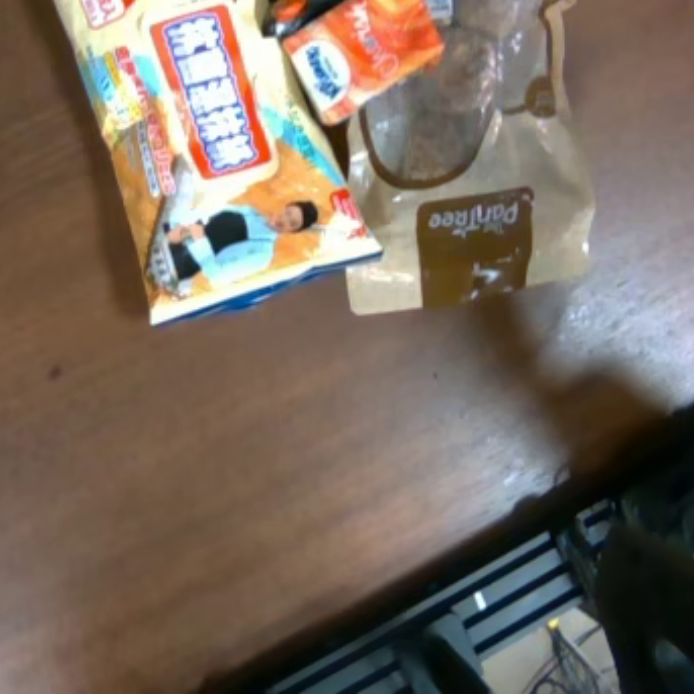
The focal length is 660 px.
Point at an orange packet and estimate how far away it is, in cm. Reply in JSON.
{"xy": [373, 39], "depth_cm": 35.4}
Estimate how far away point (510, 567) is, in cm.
43.7
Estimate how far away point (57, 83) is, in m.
0.366
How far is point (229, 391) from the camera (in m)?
0.400
